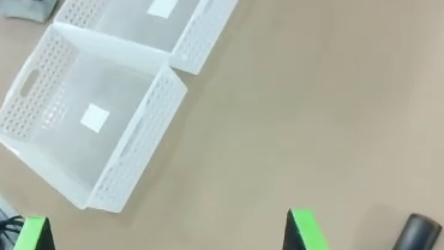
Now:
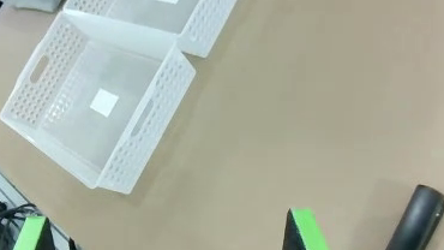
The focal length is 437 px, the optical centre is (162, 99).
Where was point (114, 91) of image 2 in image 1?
[105, 107]
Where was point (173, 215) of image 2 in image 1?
[163, 235]
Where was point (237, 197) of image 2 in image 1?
[227, 219]
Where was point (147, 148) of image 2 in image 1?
[137, 167]
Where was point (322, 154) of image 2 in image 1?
[313, 177]
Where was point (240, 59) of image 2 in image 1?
[232, 77]
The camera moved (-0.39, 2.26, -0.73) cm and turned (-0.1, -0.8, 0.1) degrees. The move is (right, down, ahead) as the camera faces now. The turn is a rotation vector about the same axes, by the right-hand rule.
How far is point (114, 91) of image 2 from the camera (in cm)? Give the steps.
In image 1: (105, 107)
Lens distortion: small
With the camera's turn undone = (105, 107) rotated by (0.1, 0.8, -0.1) degrees = (111, 106)
Disparity in y = 106 - 91 = 15 px
Pixels from centre = 106 - 99 = 7 px
Depth = (focal length × move down - pixels from centre × move ahead) / disparity = (437 × 2.26 - 7 × (-0.73)) / 15 = (987.62 - (-5.11)) / 15 = 992.73 / 15 = 66.2 cm
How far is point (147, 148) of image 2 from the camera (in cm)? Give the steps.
In image 1: (137, 167)
Lens distortion: small
With the camera's turn undone = (137, 167) rotated by (0.1, 0.8, -0.1) degrees = (143, 166)
Disparity in y = 166 - 148 = 18 px
Pixels from centre = 166 - 99 = 67 px
Depth = (focal length × move down - pixels from centre × move ahead) / disparity = (437 × 2.26 - 67 × (-0.73)) / 18 = (987.62 - (-48.91)) / 18 = 1036.53 / 18 = 57.6 cm
